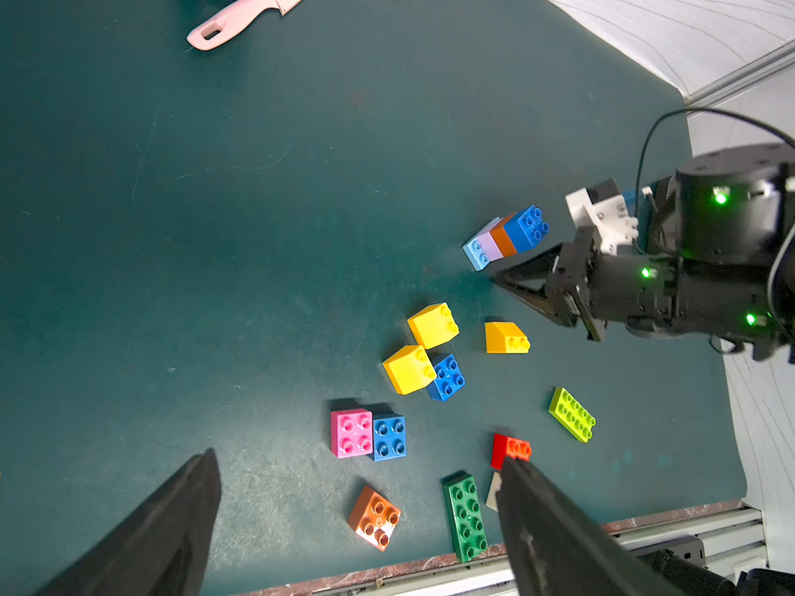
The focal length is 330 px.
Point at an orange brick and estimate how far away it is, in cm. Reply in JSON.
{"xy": [373, 520], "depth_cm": 27.3}
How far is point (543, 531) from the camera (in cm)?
7.6
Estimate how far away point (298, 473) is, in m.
0.268
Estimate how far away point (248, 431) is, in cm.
25.8
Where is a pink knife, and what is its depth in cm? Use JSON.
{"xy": [207, 38], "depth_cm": 28.8}
